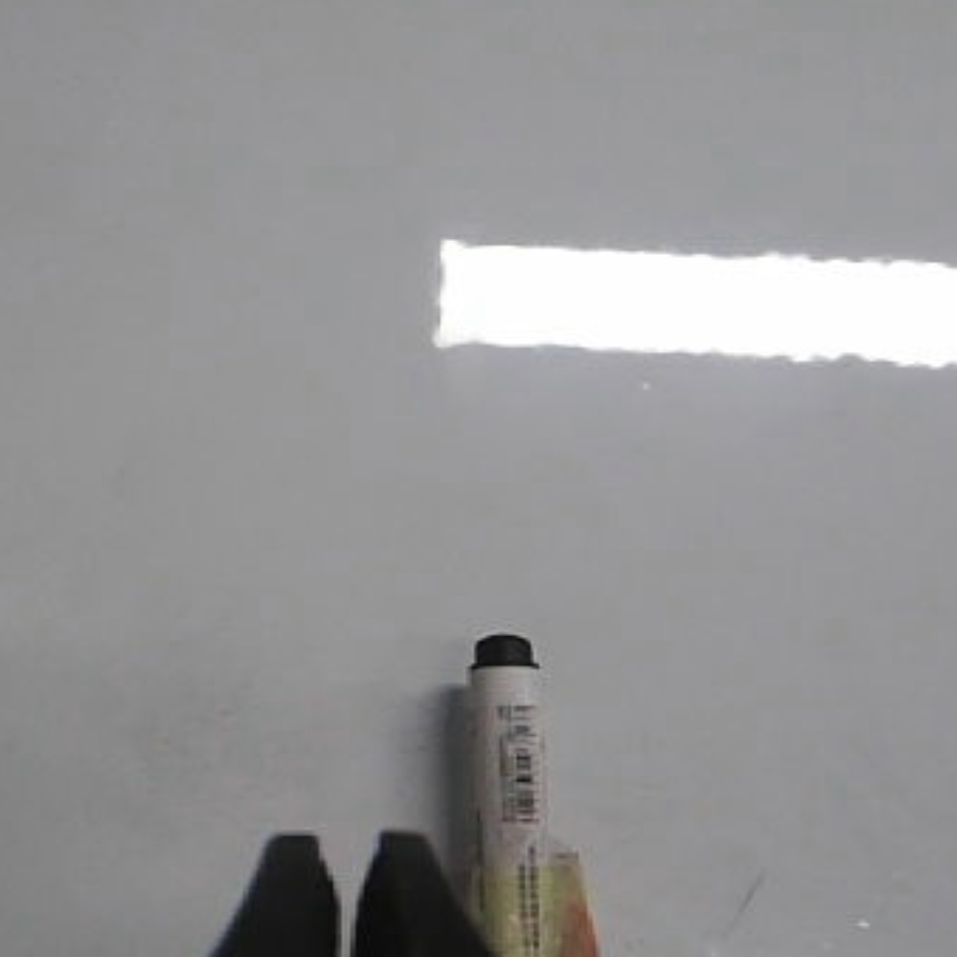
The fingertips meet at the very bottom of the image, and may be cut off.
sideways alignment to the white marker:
Right: 4cm
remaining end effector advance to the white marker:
18cm
